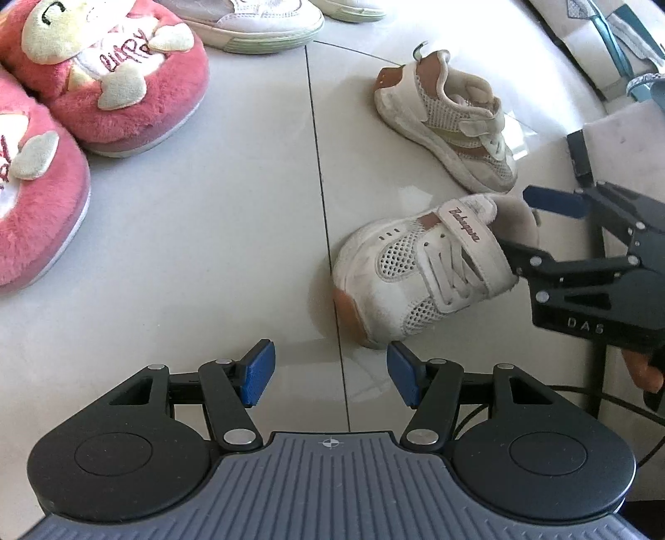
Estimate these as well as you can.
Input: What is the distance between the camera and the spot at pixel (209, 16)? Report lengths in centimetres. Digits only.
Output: 15.6
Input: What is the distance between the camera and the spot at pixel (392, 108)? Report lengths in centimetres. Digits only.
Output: 21.4
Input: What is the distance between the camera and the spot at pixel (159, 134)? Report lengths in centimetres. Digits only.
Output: 13.8
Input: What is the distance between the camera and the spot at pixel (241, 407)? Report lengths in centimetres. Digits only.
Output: 6.9
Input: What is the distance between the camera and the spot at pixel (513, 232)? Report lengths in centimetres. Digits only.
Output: 17.1
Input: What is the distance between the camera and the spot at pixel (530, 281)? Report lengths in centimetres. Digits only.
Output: 13.9
